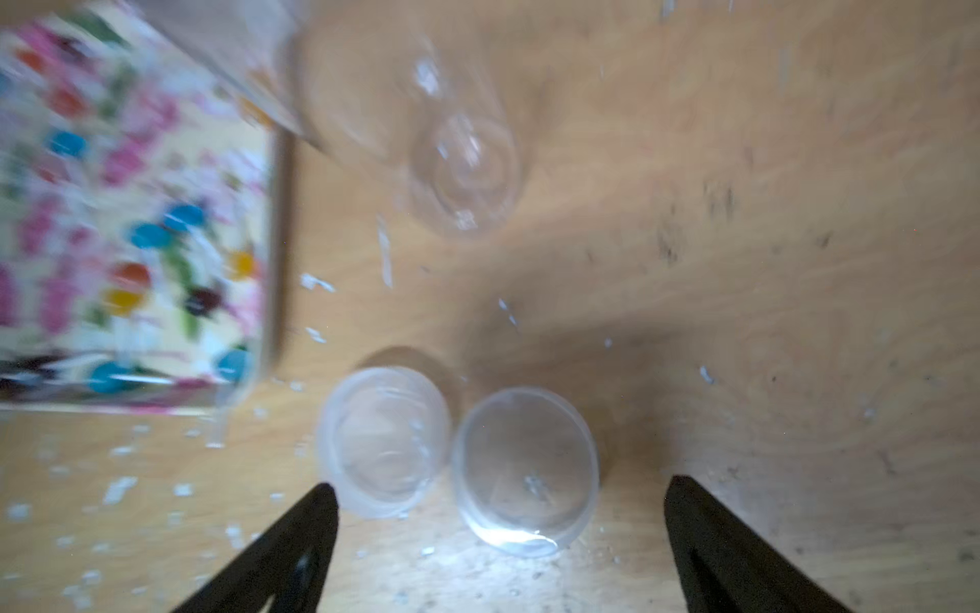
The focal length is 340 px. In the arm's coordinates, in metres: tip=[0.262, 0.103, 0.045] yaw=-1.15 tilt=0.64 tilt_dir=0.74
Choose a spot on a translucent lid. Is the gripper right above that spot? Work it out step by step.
Translucent lid: at (525, 463)
Where the gripper would land: (521, 458)
Offset right in the picture ≈ 0.001 m
Offset up in the picture ≈ -0.002 m
Picture right, in the arm's axes = (cos(yaw), sin(yaw)) = (cos(-1.15), sin(-1.15)) = (0.408, -0.913)
Picture up, in the arm's axes = (-sin(yaw), cos(yaw)) = (0.913, 0.408)
Move = offset right · picture right + offset up · picture up = 0.001 · (0.408, -0.913) + (-0.002) · (0.913, 0.408) = (-0.001, -0.002) m
Target = tip + move = (0.262, 0.103) + (-0.001, -0.002) = (0.261, 0.101) m
Length of the move = √((-0.001)² + (-0.002)²) = 0.002 m
Lined up (within 0.02 m)? 0.002 < 0.02, so yes
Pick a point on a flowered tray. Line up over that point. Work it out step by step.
Flowered tray: at (138, 211)
Where the gripper would land: (521, 458)
Offset right in the picture ≈ -0.214 m
Offset up in the picture ≈ 0.109 m
Picture right, in the arm's axes = (cos(yaw), sin(yaw)) = (cos(-1.15), sin(-1.15)) = (0.408, -0.913)
Picture up, in the arm's axes = (-sin(yaw), cos(yaw)) = (0.913, 0.408)
Move = offset right · picture right + offset up · picture up = -0.214 · (0.408, -0.913) + 0.109 · (0.913, 0.408) = (0.012, 0.240) m
Target = tip + move = (0.262, 0.103) + (0.012, 0.240) = (0.274, 0.343) m
Length of the move = √(0.012² + 0.240²) = 0.240 m
Lined up before moving (within 0.02 m)? 0.240 ≥ 0.02, so no
